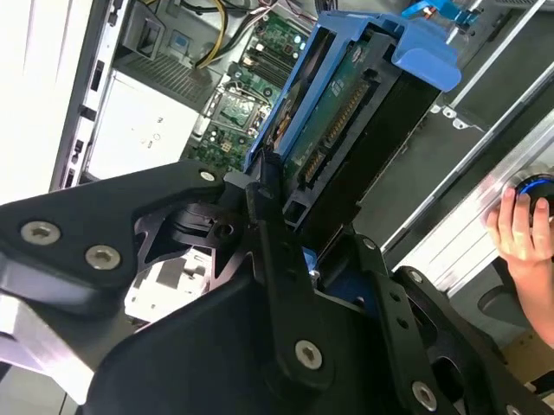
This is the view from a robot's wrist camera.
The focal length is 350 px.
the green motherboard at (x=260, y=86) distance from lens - 0.429 m
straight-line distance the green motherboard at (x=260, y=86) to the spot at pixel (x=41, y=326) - 0.407 m
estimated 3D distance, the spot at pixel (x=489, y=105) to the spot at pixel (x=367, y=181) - 0.275 m
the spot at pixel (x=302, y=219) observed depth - 0.126 m
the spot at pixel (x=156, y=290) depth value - 0.661 m
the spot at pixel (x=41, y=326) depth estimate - 0.061 m
